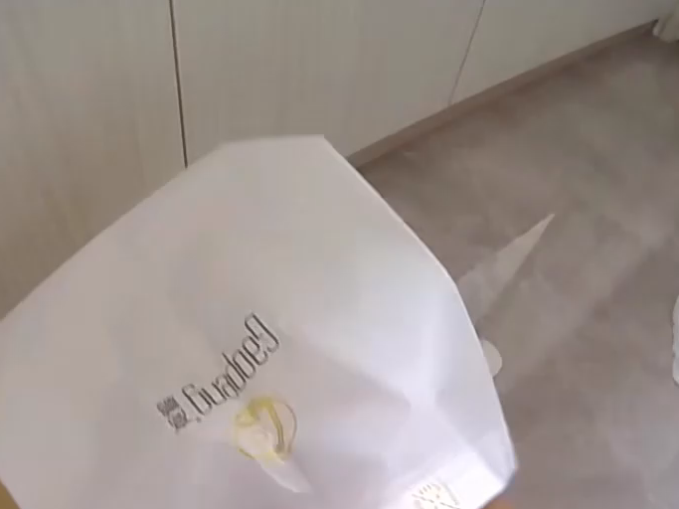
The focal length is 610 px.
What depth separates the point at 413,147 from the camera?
2.955 ft

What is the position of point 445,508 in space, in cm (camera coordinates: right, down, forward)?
(5.5, 12.3, 28.1)

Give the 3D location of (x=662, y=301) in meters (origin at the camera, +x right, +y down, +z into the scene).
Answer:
(0.470, 0.046, 0.800)

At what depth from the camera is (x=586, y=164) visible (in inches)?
36.58

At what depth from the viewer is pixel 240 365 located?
0.364 m

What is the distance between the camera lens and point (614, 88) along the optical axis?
1066mm

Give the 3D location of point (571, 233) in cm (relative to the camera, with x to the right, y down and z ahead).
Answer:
(33.1, -4.1, 83.5)

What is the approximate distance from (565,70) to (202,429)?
3.262 ft

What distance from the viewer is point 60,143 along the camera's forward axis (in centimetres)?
42.6

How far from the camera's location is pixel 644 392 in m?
0.718

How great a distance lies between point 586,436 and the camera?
673 mm

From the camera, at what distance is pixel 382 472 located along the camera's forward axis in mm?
294

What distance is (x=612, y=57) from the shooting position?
1129mm
